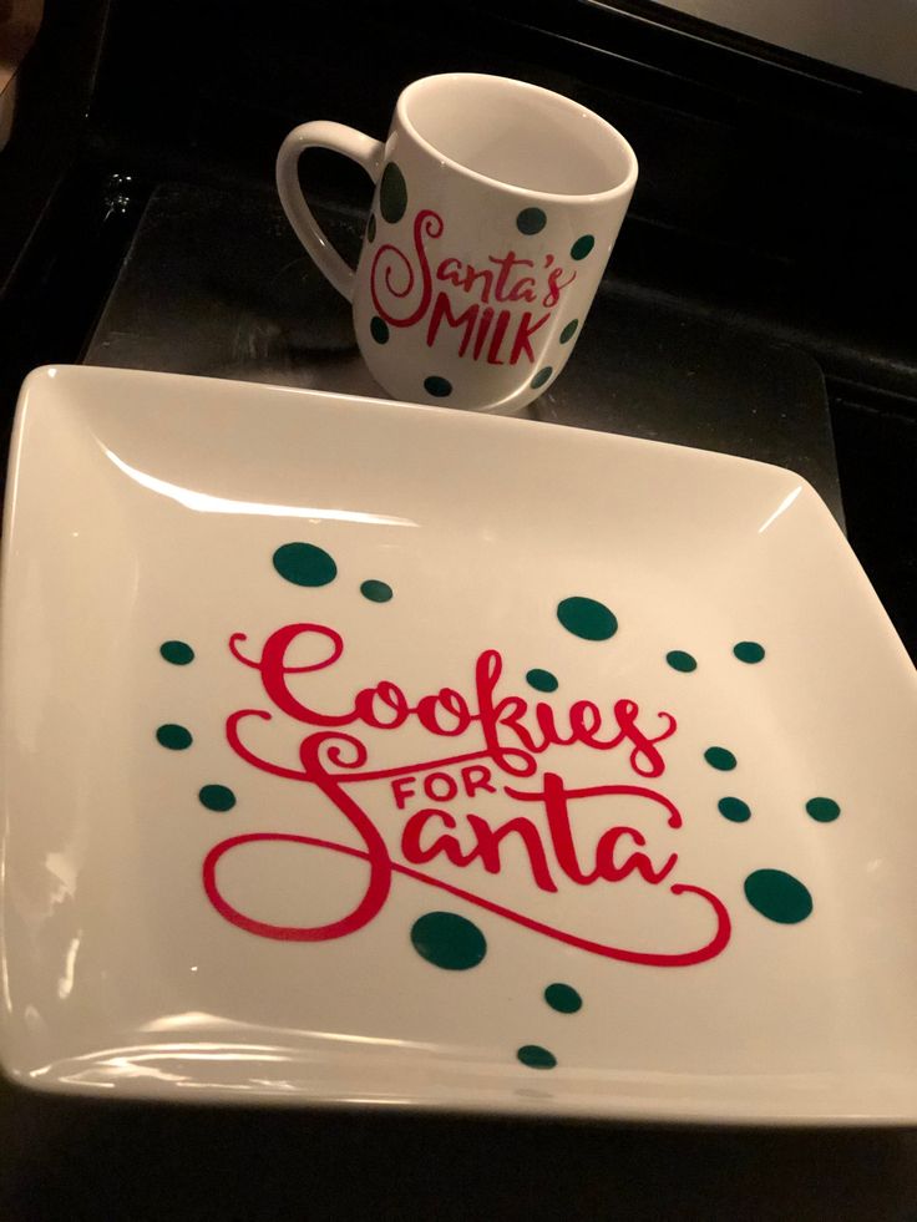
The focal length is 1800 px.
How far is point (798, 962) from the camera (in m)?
0.500
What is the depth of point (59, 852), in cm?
45.7
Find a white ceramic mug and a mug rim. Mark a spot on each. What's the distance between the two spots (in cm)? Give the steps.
White ceramic mug: at (474, 236), depth ≈ 57.1 cm
Mug rim: at (507, 184), depth ≈ 58.0 cm
Difference across the image ≈ 2.1 cm
Depth difference = 58.0 − 57.1 = 0.9 cm
Total distance = √(difference across the image² + depth difference²) = √(2.1² + 0.9²) = 2.3 cm
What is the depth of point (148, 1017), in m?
0.441
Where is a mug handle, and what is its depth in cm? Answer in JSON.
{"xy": [298, 202], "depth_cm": 64.8}
